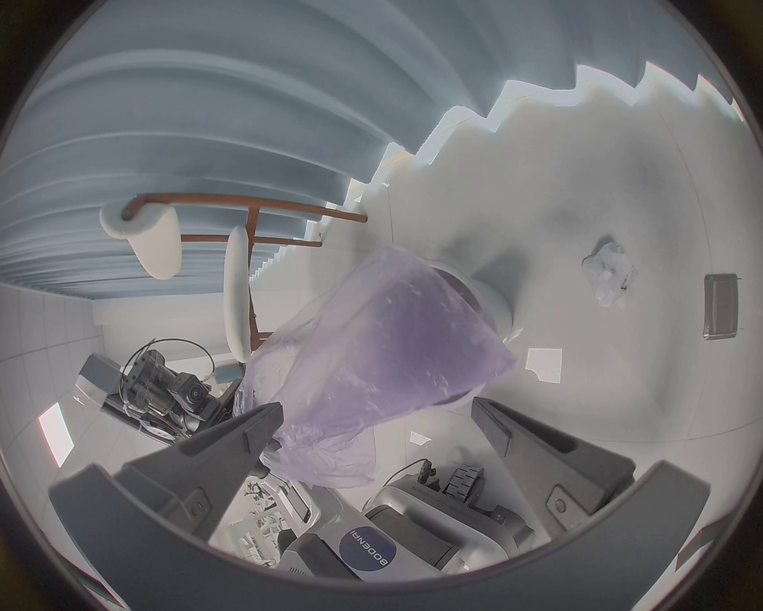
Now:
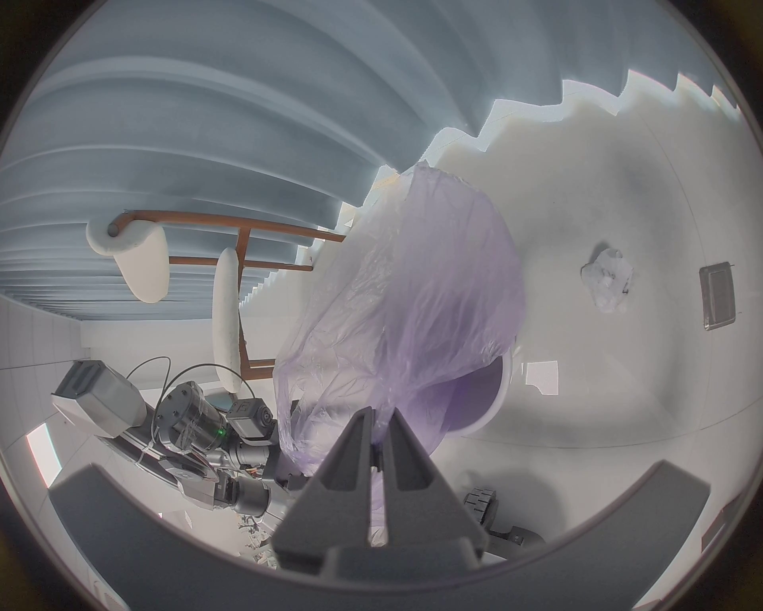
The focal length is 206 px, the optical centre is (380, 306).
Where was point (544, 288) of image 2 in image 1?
[545, 275]
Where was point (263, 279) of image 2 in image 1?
[273, 254]
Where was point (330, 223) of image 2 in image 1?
[338, 199]
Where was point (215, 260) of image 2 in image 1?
[226, 237]
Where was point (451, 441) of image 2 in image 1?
[445, 416]
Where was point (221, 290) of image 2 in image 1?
[232, 266]
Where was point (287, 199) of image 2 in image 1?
[296, 176]
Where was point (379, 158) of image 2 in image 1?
[387, 136]
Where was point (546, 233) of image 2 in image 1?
[552, 220]
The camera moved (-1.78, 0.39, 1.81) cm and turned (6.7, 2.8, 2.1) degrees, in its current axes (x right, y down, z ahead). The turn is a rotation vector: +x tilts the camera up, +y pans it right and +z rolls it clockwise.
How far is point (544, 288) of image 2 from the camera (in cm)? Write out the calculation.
Same point in image 1: (545, 275)
Lens distortion: too large to triangulate
Depth by eye ~ 35.1 cm
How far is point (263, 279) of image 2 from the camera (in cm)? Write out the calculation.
Same point in image 1: (273, 254)
Lens distortion: too large to triangulate
Depth by eye ~ 145.6 cm
